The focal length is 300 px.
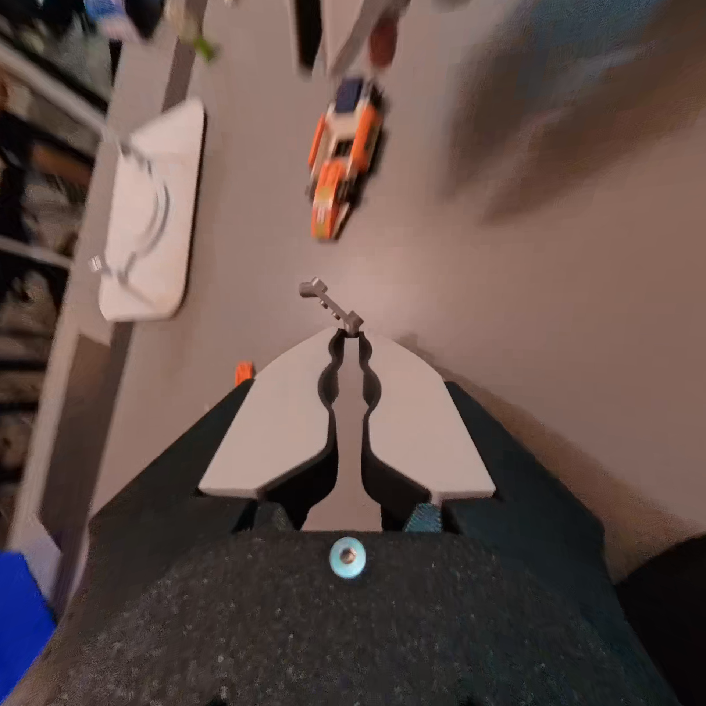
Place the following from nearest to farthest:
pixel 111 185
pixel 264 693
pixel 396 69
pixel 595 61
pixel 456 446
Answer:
pixel 264 693, pixel 456 446, pixel 595 61, pixel 396 69, pixel 111 185

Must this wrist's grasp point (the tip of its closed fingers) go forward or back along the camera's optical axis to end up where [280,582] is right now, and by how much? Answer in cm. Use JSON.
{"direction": "back", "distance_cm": 9.8}

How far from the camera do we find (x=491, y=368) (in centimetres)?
15.8

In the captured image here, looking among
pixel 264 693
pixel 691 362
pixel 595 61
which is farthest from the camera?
pixel 595 61

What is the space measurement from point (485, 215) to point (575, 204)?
0.135ft

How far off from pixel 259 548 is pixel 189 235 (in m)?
0.319

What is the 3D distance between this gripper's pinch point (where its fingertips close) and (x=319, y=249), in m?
0.105

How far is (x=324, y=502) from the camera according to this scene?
197 millimetres

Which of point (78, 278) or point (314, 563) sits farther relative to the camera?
point (78, 278)

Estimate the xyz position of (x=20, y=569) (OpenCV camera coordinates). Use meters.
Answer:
(-0.437, 0.284, 0.389)

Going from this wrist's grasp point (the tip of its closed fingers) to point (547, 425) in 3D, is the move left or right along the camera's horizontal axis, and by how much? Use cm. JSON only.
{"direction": "right", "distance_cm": 9.6}

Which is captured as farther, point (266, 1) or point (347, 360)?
point (266, 1)

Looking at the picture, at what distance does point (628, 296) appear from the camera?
134 millimetres

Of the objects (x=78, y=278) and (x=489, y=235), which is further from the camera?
(x=78, y=278)

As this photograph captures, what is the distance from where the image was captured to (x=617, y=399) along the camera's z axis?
0.132 m

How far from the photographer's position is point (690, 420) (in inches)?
4.76

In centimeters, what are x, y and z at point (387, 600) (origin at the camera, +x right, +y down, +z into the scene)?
(0.5, 3.7, 4.4)

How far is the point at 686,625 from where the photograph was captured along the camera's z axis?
10.6 centimetres

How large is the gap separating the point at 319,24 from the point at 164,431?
12.45 inches

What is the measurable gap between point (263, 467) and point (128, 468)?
1.109ft

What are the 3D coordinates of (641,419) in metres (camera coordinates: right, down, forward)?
(0.125, 0.029, 0.128)

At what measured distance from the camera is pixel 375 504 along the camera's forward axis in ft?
0.593

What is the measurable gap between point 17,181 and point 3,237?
0.297 metres

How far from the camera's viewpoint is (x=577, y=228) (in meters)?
0.146

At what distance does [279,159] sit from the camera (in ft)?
0.816

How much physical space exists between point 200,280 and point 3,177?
1.482 m

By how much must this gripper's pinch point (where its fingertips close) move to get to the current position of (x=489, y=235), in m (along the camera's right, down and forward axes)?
(0.078, -0.056, 0.021)
